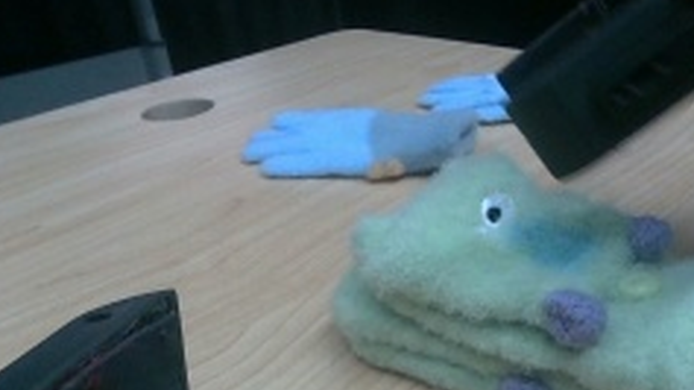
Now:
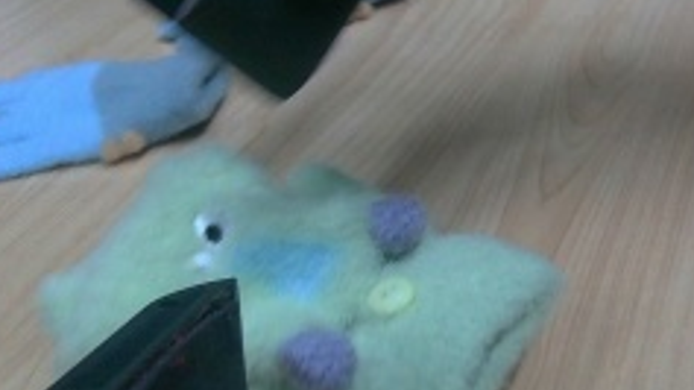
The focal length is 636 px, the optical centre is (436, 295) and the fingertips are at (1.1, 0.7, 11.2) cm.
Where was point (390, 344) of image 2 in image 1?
[636, 317]
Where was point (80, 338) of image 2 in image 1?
[389, 258]
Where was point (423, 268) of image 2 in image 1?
[667, 274]
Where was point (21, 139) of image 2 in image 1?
[307, 151]
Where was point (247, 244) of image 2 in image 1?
[525, 222]
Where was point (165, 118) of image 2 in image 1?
[426, 155]
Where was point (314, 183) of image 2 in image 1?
[581, 197]
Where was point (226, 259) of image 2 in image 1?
[505, 231]
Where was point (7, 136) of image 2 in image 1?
[296, 148]
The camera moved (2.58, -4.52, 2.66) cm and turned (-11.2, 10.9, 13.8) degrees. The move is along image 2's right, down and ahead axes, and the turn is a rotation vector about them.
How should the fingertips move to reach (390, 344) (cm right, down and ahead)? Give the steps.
Match in image 1: (636, 317)
Lens distortion: small
Corrected for the turn = (636, 317) rotated by (11.2, -10.9, -13.8) degrees = (497, 161)
Disparity in y = 161 - 344 = -183 px
Pixels from centre = 161 - 295 = -134 px
Depth = (focal length * move down - pixels from centre * move ahead) / disparity = (636 * (-4.52) - (-134) * 2.66) / (-183) = (-2874.72 - (-356.44)) / (-183) = -2518.28 / (-183) = 13.8 cm
Right of the camera = (x - centre x) * depth / focal length = (390 - 436) * 13.8 / 636 = -1.0 cm
Down from the camera = (y - centre y) * depth / focal length = (344 - 295) * 13.8 / 636 = 1.1 cm
Offset = (right, down, depth) - fingertips = (-1.0, 1.1, 13.8) - (1.1, 0.7, 11.2) = (-2.1, 0.4, 2.6) cm
Between the fingers? no
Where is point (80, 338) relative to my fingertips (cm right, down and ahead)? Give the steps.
Match in image 1: (389, 258)
Lens distortion: small
Corrected for the turn = (389, 258) rotated by (11.2, -10.9, -13.8) degrees = (238, 156)
Disparity in y = 156 - 338 = -182 px
Pixels from centre = 156 - 295 = -139 px
Depth = (focal length * move down - pixels from centre * move ahead) / disparity = (636 * (-4.52) - (-139) * 2.66) / (-182) = (-2874.72 - (-369.74)) / (-182) = -2504.98 / (-182) = 13.8 cm
Right of the camera = (x - centre x) * depth / focal length = (80 - 436) * 13.8 / 636 = -7.7 cm
Down from the camera = (y - centre y) * depth / focal length = (338 - 295) * 13.8 / 636 = 0.9 cm
Offset = (right, down, depth) - fingertips = (-7.7, 0.9, 13.8) - (1.1, 0.7, 11.2) = (-8.8, 0.2, 2.6) cm
Between the fingers? no
